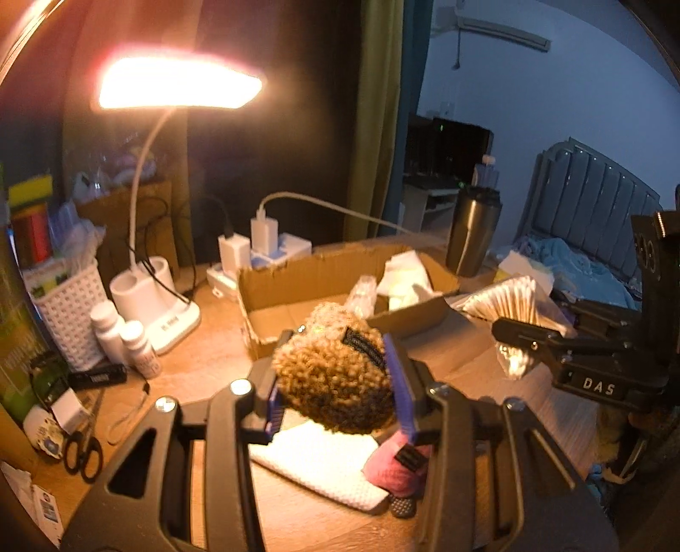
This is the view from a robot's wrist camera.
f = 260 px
In terms of distance to the camera, between the surface at (x=423, y=148) and the surface at (x=259, y=237) the larger belongs to the surface at (x=423, y=148).
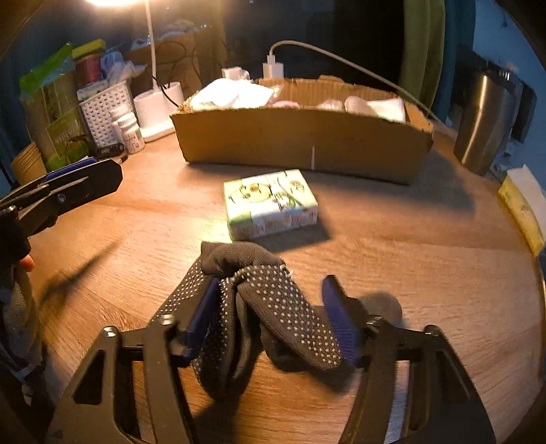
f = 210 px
In terms of distance to the camera, between the surface at (x=448, y=237) and the surface at (x=128, y=184) the larger belongs to the surface at (x=128, y=184).
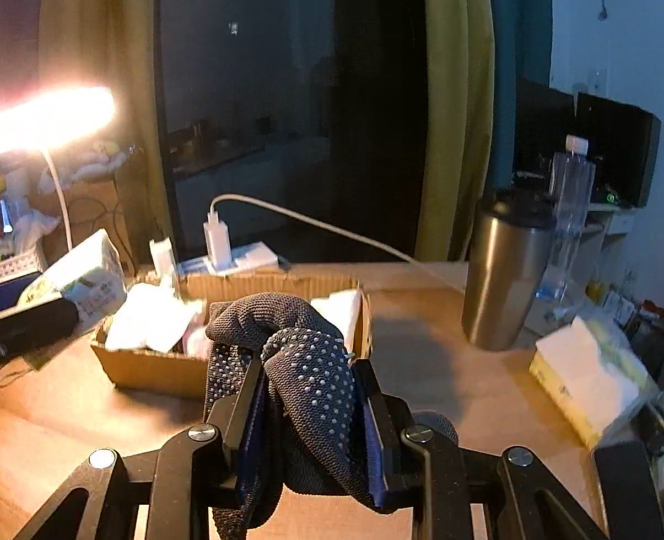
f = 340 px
In terms of distance to the camera, between the surface at (x=237, y=73) and the surface at (x=157, y=158) the larger belongs to the surface at (x=237, y=73).
